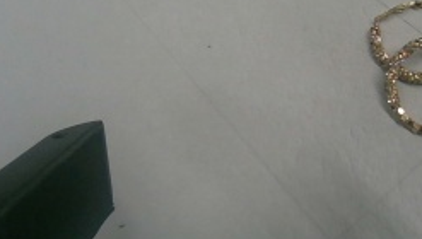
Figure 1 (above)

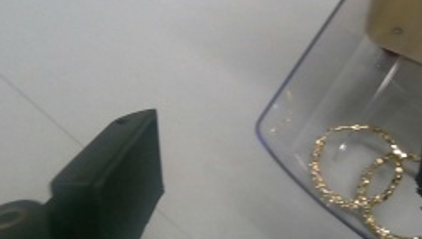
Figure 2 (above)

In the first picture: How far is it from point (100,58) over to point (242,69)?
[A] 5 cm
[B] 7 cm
B
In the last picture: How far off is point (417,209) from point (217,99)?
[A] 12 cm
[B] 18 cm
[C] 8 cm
A
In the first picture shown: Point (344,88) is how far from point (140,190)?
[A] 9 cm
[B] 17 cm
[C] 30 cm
A
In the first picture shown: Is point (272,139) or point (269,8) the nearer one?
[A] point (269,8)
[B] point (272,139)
B
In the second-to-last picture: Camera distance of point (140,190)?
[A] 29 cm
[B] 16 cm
B
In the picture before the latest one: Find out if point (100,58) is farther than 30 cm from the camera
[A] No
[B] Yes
A
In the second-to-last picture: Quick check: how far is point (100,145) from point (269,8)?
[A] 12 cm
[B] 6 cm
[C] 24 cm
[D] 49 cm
A
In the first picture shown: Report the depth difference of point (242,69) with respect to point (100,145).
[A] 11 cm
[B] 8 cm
B
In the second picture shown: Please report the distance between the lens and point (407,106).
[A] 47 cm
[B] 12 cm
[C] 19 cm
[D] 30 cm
C
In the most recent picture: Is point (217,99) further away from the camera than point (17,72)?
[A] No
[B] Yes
A
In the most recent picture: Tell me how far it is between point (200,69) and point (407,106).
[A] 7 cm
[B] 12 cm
B
